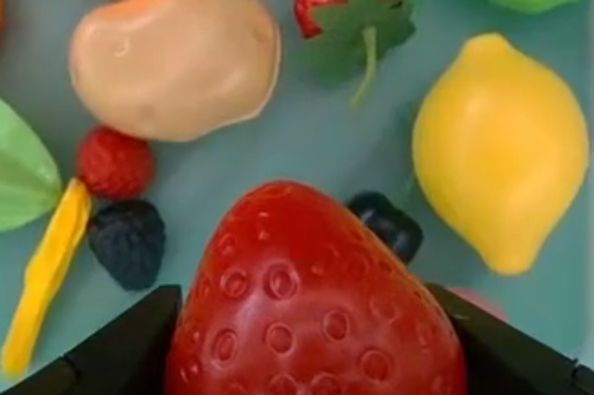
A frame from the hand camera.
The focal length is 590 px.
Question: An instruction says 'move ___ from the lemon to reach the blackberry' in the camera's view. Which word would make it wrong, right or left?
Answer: right

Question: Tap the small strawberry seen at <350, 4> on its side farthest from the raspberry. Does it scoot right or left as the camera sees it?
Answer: left

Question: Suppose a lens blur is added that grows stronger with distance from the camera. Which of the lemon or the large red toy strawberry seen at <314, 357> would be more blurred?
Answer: the lemon

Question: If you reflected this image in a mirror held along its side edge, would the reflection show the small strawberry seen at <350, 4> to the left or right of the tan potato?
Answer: left

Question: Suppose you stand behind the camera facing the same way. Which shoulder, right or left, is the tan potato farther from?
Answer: right

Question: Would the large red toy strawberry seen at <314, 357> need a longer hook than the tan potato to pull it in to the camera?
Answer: no

